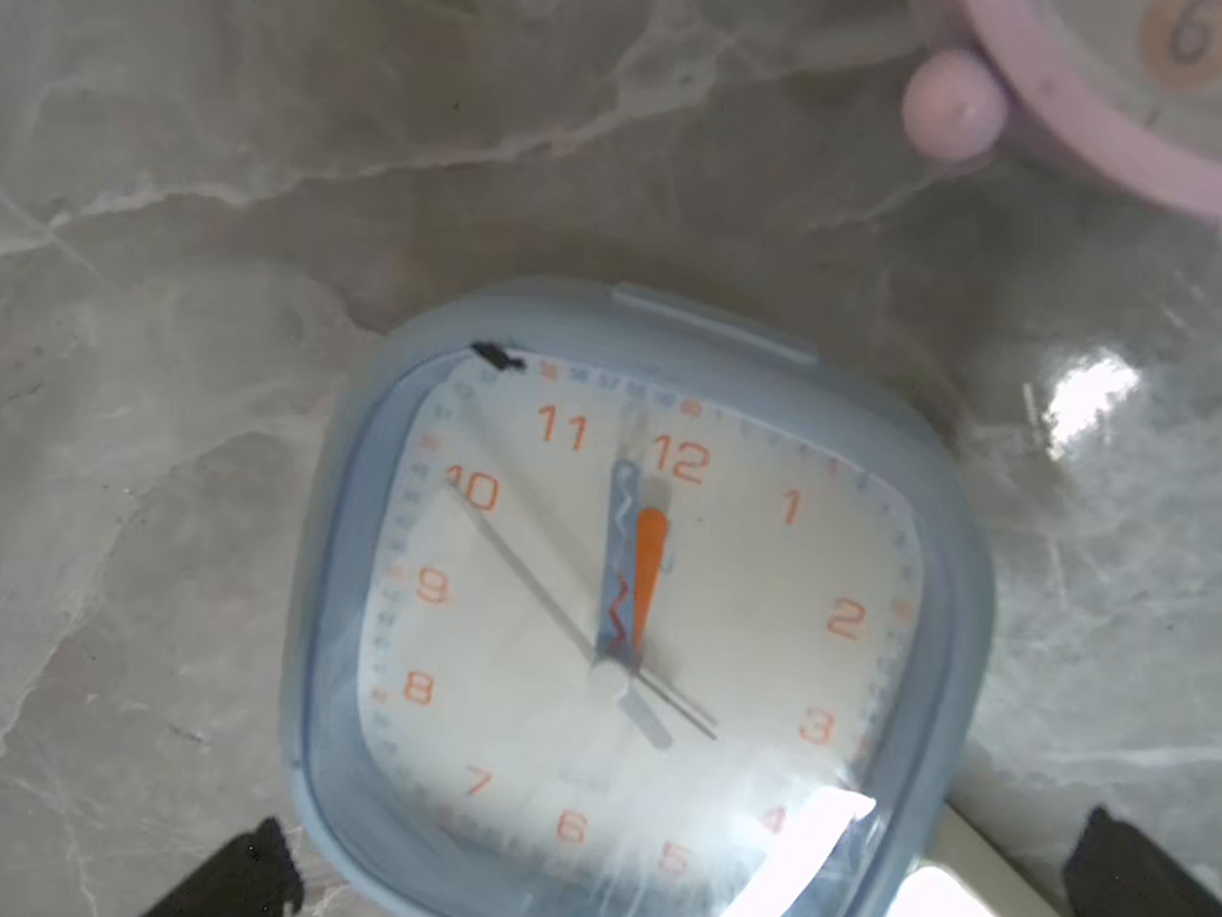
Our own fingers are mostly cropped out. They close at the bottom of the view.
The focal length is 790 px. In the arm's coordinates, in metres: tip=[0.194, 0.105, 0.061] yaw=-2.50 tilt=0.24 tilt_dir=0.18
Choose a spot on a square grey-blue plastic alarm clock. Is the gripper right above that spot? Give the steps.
Square grey-blue plastic alarm clock: pixel (640, 632)
Going straight down, the gripper lands at: (702, 738)
Offset right in the image ~ -0.009 m
Offset up in the image ~ 0.016 m
Image right, in the arm's axes = (cos(yaw), sin(yaw)) = (cos(-2.50), sin(-2.50)) = (-0.801, -0.598)
Image up, in the arm's axes = (-sin(yaw), cos(yaw)) = (0.598, -0.801)
Move = offset right * image right + offset up * image up = -0.009 * (-0.801, -0.598) + 0.016 * (0.598, -0.801) = (0.017, -0.007) m
Goal = tip + move = (0.194, 0.105) + (0.017, -0.007) = (0.211, 0.098) m
Distance to move = sqrt(0.017**2 + (-0.007)**2) = 0.018 m
Lined up (within 0.02 m)? 0.018 < 0.02, so yes
